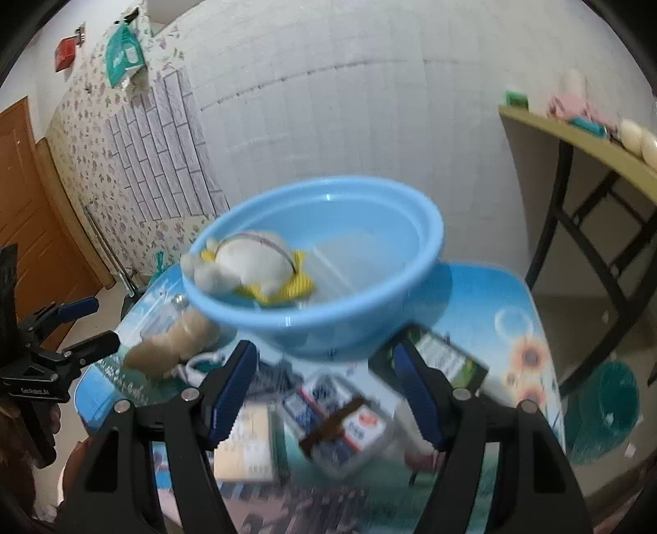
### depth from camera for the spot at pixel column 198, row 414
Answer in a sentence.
In camera coordinates, the spot at pixel column 198, row 414 has a depth of 2.6 in.

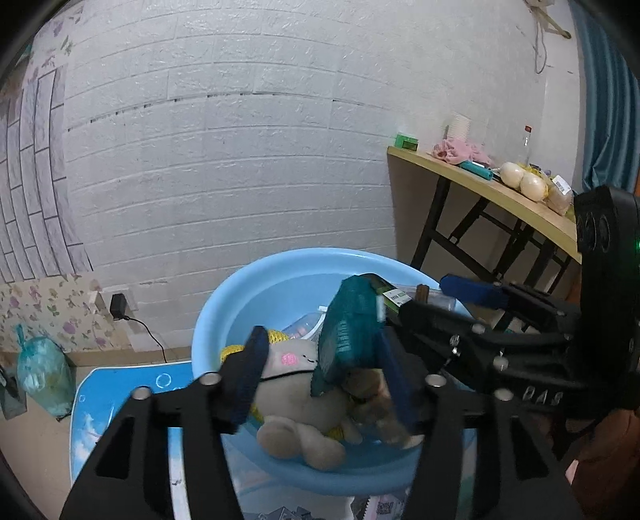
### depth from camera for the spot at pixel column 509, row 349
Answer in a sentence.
In camera coordinates, the spot at pixel column 509, row 349 has a depth of 3.2 in.

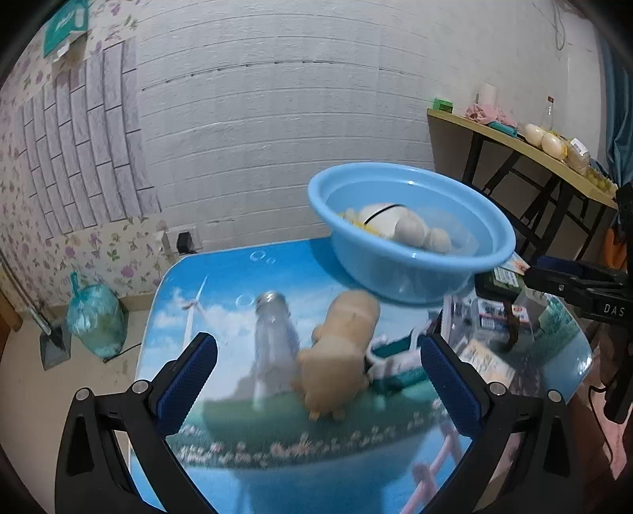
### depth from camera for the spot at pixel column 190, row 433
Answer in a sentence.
In camera coordinates, the spot at pixel column 190, row 433 has a depth of 5.6 in.

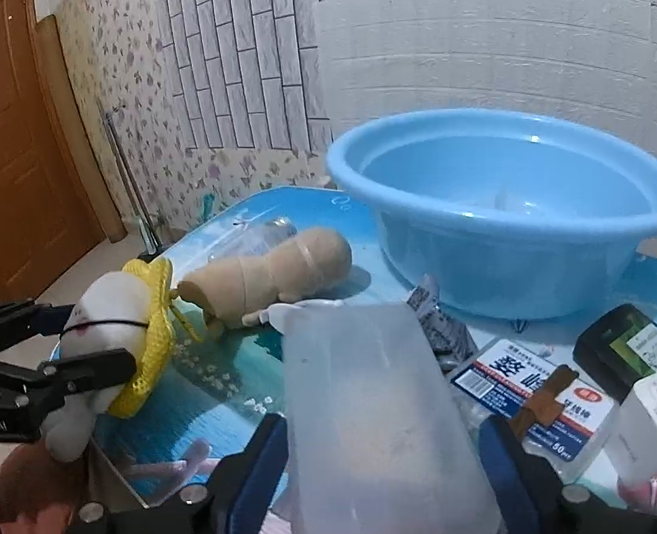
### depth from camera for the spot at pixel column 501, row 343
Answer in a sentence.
In camera coordinates, the spot at pixel column 501, row 343 has a depth of 6.8 in.

